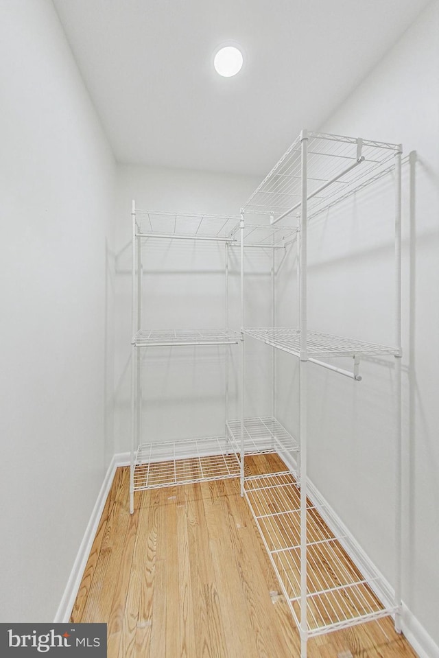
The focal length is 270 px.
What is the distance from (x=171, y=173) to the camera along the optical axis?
2.07 meters

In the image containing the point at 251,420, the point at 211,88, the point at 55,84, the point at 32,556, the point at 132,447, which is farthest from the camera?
the point at 251,420

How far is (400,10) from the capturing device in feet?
3.12

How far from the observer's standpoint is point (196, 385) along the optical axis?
2.16m

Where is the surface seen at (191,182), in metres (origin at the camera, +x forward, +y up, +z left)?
(2.10, 1.15, 0.22)

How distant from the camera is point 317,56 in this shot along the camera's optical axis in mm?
1142

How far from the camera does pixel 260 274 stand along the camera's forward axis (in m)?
2.26

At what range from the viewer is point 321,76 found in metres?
1.24

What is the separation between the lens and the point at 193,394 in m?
2.15

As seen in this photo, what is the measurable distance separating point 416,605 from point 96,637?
117 cm

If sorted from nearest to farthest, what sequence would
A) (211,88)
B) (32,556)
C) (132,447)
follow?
(32,556), (211,88), (132,447)

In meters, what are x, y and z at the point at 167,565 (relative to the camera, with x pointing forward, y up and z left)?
(1.28, -1.14, 0.25)

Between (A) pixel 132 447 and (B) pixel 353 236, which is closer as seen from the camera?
(B) pixel 353 236

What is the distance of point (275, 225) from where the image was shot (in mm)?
2150

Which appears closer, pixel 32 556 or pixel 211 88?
pixel 32 556

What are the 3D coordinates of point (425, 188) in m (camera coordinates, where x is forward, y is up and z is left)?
(0.94, 0.50, -0.73)

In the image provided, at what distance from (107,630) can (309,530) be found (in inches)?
40.8

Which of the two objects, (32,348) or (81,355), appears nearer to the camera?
(32,348)

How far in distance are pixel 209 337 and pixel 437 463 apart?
1459mm

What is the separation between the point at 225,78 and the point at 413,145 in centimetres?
89

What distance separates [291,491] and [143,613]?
108 cm

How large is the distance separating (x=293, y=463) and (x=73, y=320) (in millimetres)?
1795

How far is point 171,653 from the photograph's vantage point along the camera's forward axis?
95 cm
